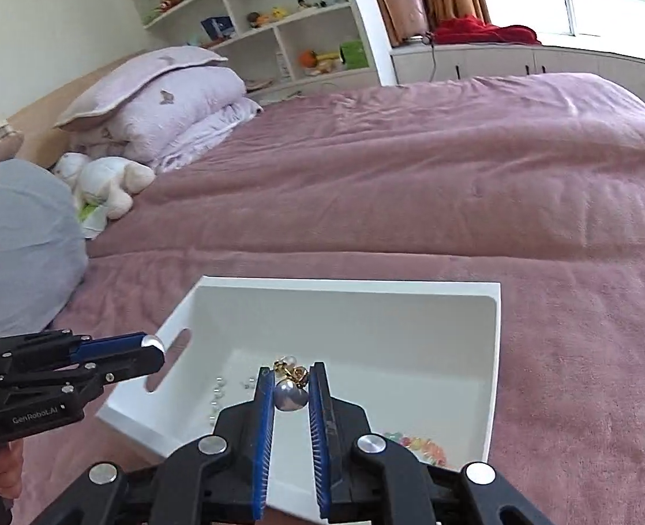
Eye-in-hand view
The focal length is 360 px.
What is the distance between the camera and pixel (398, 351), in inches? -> Maybe 12 in.
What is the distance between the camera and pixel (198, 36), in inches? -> Maybe 59 in.
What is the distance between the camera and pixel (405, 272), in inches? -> Maybe 16 in.
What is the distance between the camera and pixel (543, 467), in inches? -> Maybe 8 in.
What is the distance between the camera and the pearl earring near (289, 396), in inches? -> Maybe 5 in.
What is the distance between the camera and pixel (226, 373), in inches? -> Maybe 15 in.
